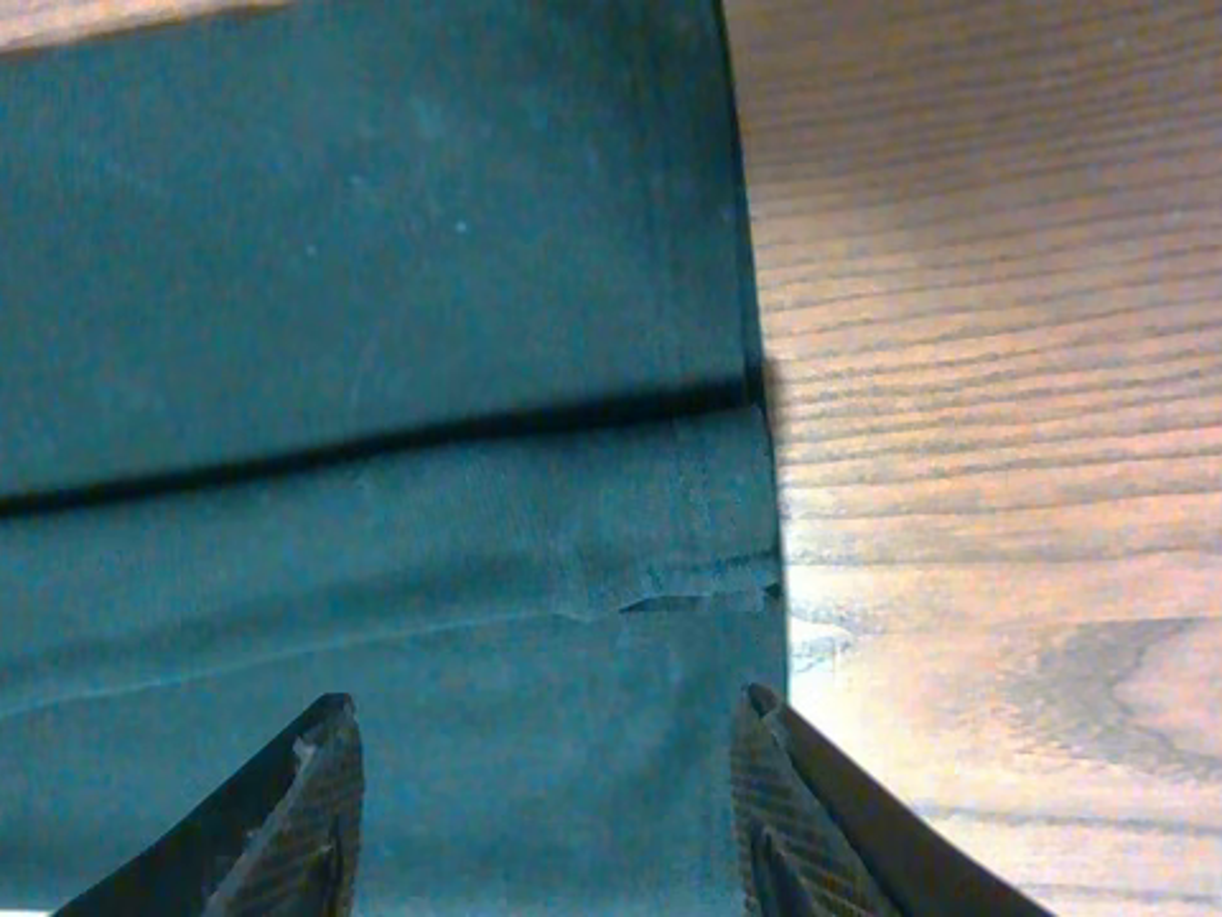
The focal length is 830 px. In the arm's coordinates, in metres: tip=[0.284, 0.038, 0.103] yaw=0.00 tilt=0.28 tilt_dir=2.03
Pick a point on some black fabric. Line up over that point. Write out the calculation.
Black fabric: pixel (250, 421)
Spot straight below the gripper: (598, 521)
Offset right in the picture ≈ -0.092 m
Offset up in the picture ≈ 0.021 m
Picture right, in the arm's axes = (cos(yaw), sin(yaw)) = (cos(0.00), sin(0.00)) = (1.000, 0.000)
Picture up, in the arm's axes = (-sin(yaw), cos(yaw)) = (0.000, 1.000)
Move = offset right · picture right + offset up · picture up = -0.092 · (1.000, 0.000) + 0.021 · (0.000, 1.000) = (-0.092, 0.021) m
Target = tip + move = (0.284, 0.038) + (-0.092, 0.021) = (0.192, 0.059) m
Distance to move = √((-0.092)² + 0.021²) = 0.094 m
Lined up already (within 0.02 m)? 0.094 ≥ 0.02, so no
